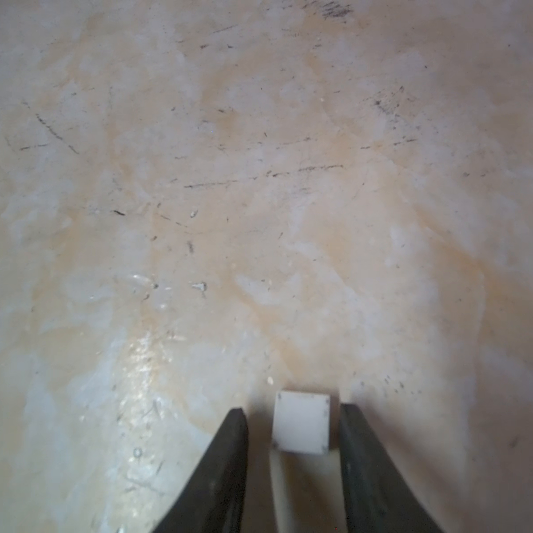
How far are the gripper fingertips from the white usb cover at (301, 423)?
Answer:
4mm
